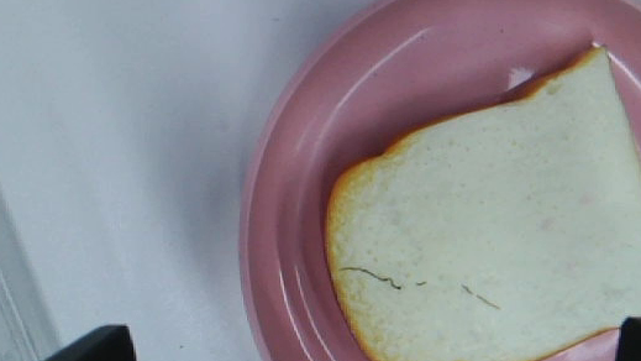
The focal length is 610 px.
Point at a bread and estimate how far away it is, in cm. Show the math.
Pixel: (497, 240)
Opposite edges: (449, 118), (543, 356)
Size in the image = sqrt((543 - 449)**2 + (356 - 118)**2) = 256 px
Actual size ~ 10.0 cm
Depth = focal length * actual size / size in the image = 610 * 10.0 / 256 = 23.8 cm
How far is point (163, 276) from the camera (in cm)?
24.9
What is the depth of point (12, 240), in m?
0.241
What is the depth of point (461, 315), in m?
0.238
